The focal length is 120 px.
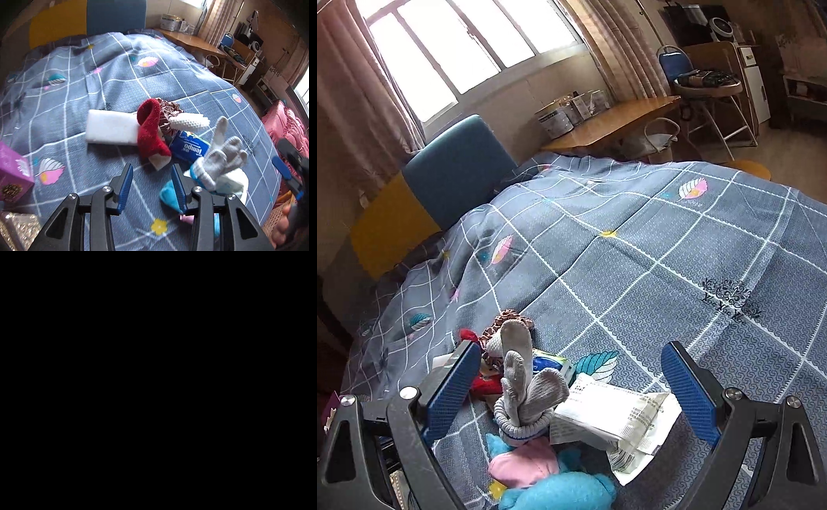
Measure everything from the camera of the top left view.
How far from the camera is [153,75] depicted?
30.7 cm

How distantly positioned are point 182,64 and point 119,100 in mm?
259

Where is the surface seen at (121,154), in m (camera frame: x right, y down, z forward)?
(-0.052, 0.035, 0.196)

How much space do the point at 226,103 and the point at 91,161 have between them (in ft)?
1.38

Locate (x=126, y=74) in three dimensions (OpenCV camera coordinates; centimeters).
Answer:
(-6.8, -16.4, 28.7)

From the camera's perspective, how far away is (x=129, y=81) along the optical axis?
0.29 m

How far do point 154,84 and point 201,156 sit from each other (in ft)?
0.69

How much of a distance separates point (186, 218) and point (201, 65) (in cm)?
72.8

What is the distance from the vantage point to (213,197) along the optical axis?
0.224 feet

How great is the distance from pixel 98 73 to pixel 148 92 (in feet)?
0.57

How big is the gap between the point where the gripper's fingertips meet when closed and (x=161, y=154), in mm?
51

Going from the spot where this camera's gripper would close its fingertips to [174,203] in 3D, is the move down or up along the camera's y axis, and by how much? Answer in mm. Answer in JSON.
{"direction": "down", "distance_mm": 61}

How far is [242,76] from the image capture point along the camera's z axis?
136.3 cm

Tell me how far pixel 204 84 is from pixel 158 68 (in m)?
0.17

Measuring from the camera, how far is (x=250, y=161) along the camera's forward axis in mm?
241

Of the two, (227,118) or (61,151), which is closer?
(61,151)

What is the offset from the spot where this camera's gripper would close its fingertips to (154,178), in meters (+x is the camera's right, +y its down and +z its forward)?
(0.004, 0.038, 0.057)

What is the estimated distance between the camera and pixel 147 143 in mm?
179

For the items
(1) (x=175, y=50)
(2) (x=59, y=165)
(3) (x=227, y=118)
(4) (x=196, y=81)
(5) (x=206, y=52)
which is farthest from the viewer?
(5) (x=206, y=52)

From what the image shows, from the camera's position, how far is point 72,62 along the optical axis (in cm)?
32.9

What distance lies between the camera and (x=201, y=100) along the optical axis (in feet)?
1.00

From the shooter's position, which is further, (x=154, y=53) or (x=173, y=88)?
(x=154, y=53)

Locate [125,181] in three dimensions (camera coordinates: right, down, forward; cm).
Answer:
(-2.0, 3.5, 8.4)

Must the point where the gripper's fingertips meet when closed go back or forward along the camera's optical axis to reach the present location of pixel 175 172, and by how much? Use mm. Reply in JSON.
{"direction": "back", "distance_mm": 32}

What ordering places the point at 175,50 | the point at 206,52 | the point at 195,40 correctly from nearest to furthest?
the point at 175,50 < the point at 206,52 < the point at 195,40

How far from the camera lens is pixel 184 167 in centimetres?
20.7

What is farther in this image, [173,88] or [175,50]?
[175,50]
